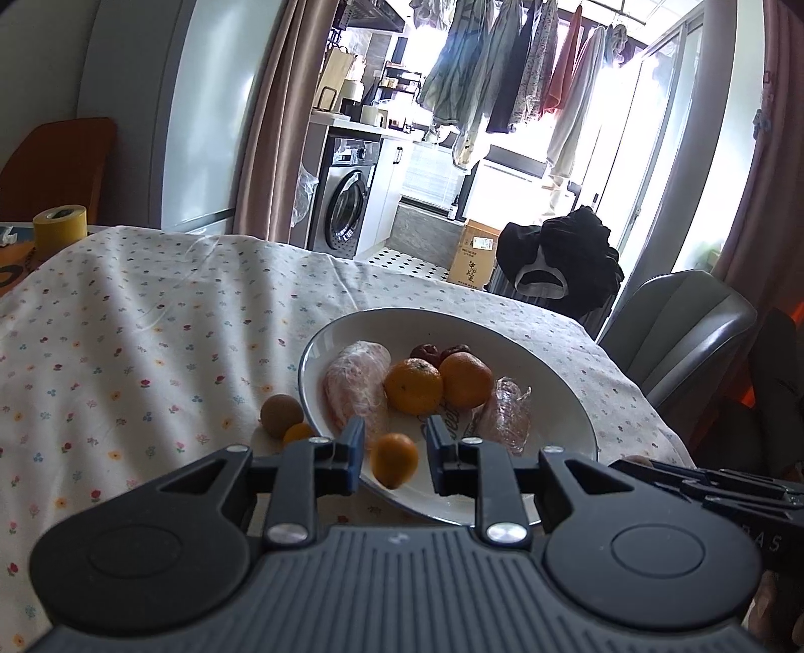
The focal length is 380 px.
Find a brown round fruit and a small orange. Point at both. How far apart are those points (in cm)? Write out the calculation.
Brown round fruit: pixel (280, 411), depth ≈ 20.8 cm
Small orange: pixel (414, 386), depth ≈ 24.2 cm
Difference in the image plane ≈ 8.0 cm
Depth difference = 24.2 - 20.8 = 3.4 cm
Total distance = sqrt(difference in the image plane^2 + depth difference^2) = sqrt(8.0^2 + 3.4^2) = 8.7 cm
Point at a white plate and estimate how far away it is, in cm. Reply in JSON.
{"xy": [559, 420], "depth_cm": 25.9}
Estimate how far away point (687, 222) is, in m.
0.920
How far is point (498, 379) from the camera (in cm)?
30.1
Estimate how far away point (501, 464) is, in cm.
8.6
